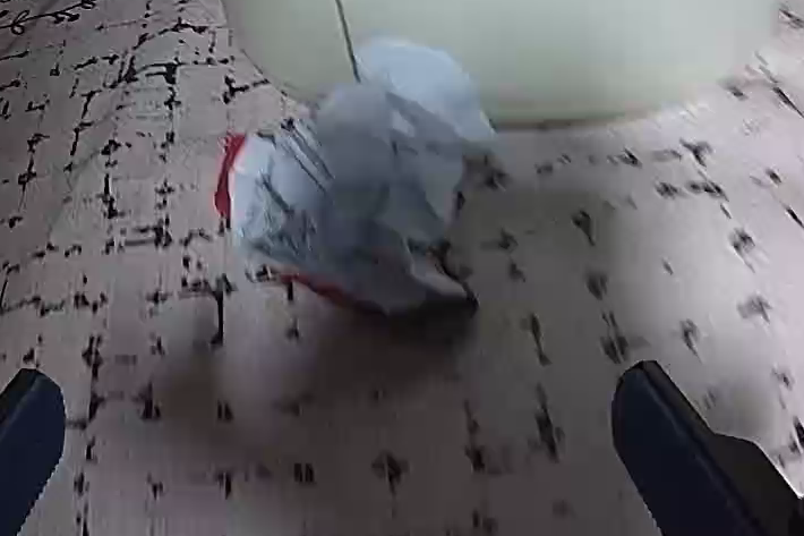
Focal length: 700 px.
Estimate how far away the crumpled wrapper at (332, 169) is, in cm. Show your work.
Physical size ≈ 6.0 cm
Edge pixels: (224, 156), (464, 186)
Size in pixels = √((464 − 224)² + (186 − 156)²) = 242 px
Distance from the camera = focal length × physical size ÷ size in pixels = 700 × 6.0 ÷ 242 = 17.4 cm
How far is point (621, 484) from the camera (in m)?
0.149
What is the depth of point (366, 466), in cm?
16.6
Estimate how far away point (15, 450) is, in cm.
8.8
